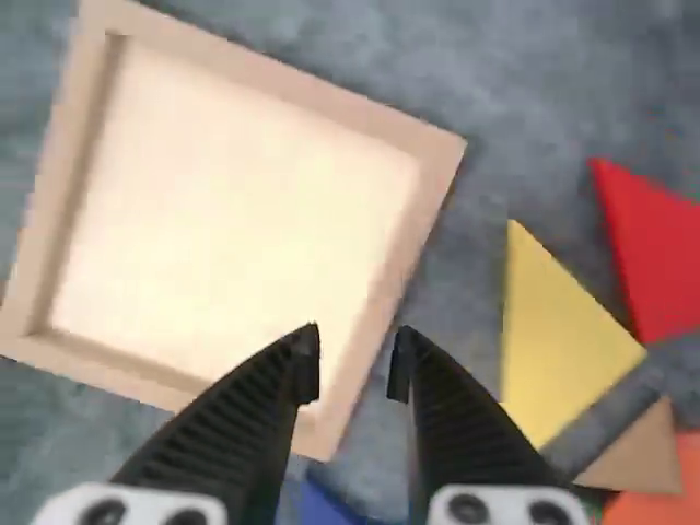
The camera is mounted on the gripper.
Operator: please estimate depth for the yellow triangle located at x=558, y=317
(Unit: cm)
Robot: 17.5cm
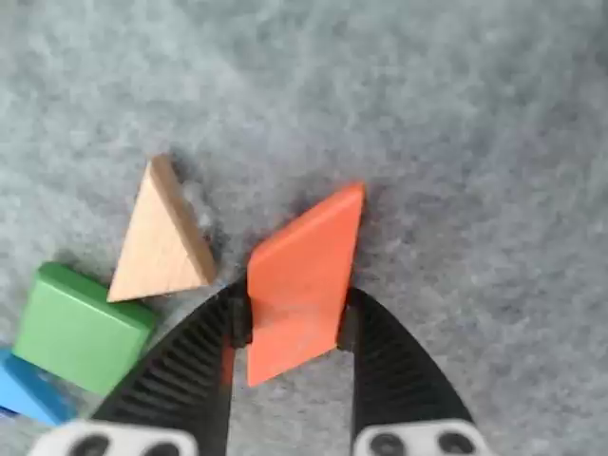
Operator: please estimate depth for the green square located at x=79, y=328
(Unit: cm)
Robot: 13.1cm
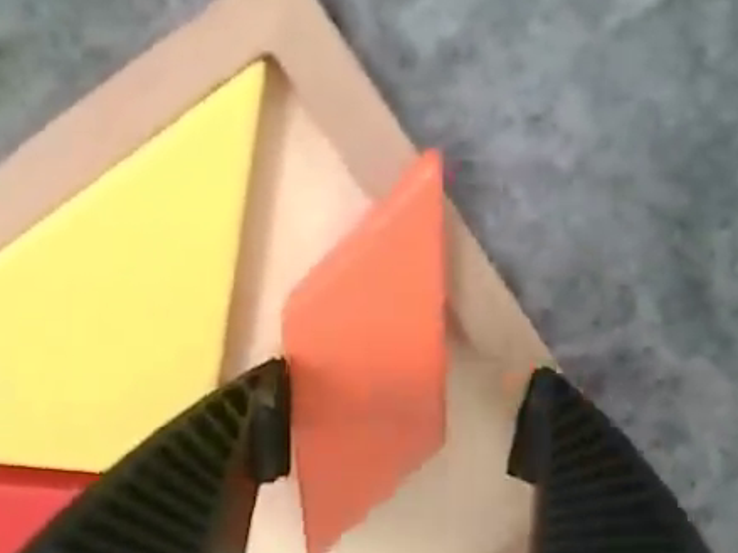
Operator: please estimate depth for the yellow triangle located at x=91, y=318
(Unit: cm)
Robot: 11.9cm
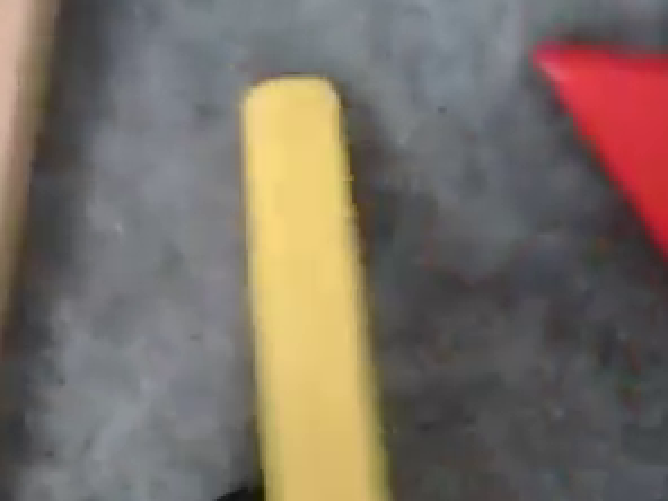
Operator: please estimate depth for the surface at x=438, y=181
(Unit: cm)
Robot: 10.5cm
